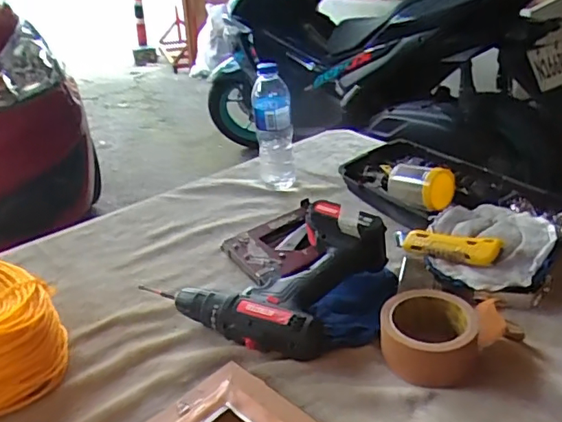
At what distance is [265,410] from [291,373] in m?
0.071

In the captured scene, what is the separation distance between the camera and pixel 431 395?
0.524 m

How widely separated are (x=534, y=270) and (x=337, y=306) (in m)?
0.236

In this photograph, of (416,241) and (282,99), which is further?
(282,99)

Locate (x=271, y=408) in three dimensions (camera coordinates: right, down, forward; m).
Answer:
(-0.009, 0.188, 0.505)

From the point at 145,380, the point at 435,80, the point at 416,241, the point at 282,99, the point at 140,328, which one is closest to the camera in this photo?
the point at 145,380

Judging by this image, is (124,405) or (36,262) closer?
(124,405)

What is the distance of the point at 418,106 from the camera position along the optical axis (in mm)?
1734

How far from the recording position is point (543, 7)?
6.109 feet

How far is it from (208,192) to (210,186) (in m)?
0.017

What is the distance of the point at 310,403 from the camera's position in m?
0.530

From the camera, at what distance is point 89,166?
2358mm

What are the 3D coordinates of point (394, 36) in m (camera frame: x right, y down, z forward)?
(0.384, -0.594, 1.804)

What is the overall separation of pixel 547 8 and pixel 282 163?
1462mm

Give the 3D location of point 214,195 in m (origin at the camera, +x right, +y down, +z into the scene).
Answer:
(-0.118, -0.027, 0.934)

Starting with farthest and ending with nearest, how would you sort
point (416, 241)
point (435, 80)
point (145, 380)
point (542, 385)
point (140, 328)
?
point (435, 80)
point (416, 241)
point (140, 328)
point (145, 380)
point (542, 385)

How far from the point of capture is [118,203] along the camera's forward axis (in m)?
2.834

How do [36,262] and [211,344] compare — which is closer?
[211,344]

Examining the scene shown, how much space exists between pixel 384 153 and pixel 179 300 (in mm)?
521

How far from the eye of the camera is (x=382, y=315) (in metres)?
0.567

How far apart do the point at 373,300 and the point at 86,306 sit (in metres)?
0.366

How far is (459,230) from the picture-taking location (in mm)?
691

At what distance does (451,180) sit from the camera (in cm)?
76.4
